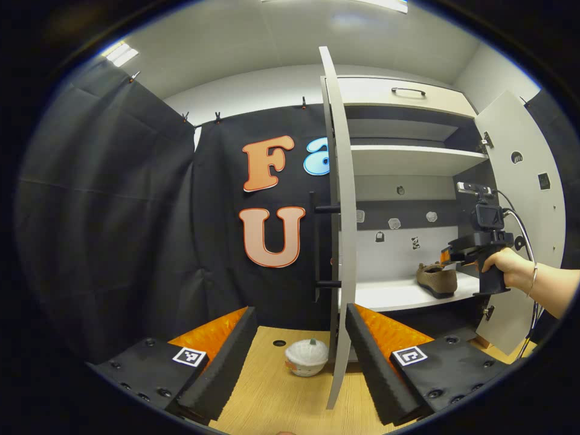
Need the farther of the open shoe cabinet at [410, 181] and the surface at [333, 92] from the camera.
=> The open shoe cabinet at [410, 181] is the farther one.
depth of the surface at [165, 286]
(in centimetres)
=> I'd say 71cm.
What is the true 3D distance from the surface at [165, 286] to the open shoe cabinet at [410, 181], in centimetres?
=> My estimate is 122cm.
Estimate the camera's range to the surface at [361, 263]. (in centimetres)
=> It's 73cm away.
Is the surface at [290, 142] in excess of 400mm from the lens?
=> Yes
